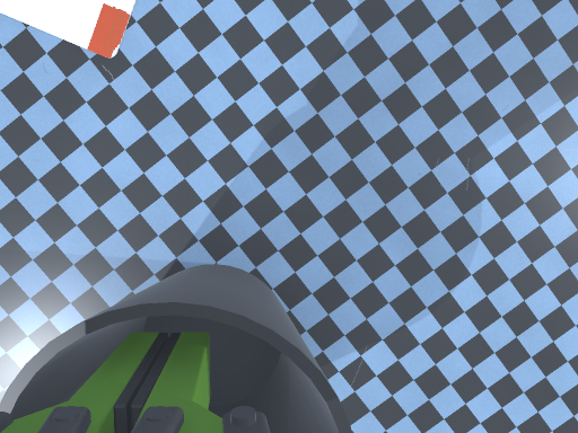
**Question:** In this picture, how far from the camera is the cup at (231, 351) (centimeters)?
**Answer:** ~20.6 centimeters

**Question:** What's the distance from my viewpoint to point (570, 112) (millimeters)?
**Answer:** ~201 millimeters

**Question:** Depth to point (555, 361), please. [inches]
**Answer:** ~8.5 inches

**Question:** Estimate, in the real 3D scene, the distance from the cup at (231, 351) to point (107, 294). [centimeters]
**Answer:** ~5.3 centimeters

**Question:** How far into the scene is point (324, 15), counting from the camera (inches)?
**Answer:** ~7.6 inches

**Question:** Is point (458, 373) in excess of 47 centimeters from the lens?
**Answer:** nope

